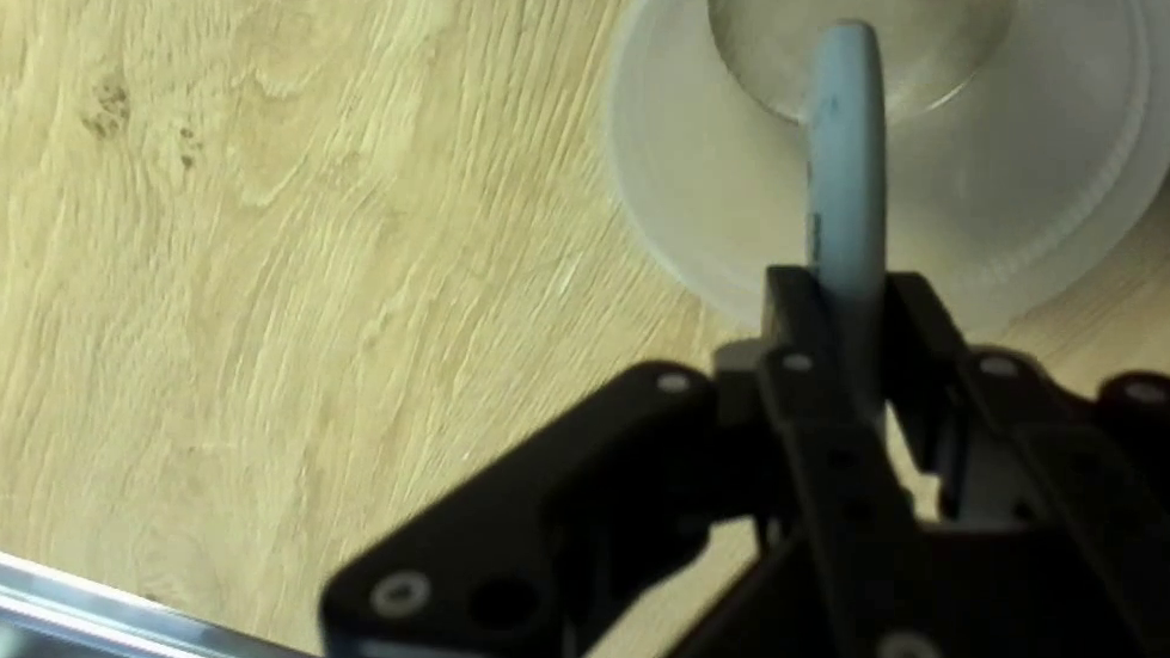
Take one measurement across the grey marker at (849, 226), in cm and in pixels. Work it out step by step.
Actual size ≈ 1.4 cm
Edges: (808, 226), (884, 226)
Size in the image = 884 - 808 = 76 px
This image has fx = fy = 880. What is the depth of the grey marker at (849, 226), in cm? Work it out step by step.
Depth = focal length × actual size / size in the image = 880 × 1.4 / 76 = 16.2 cm
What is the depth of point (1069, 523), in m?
0.089
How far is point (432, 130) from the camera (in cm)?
26.9
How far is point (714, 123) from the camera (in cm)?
23.3
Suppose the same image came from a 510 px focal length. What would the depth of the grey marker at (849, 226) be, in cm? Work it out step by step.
Depth = focal length × actual size / size in the image = 510 × 1.4 / 76 = 9.4 cm
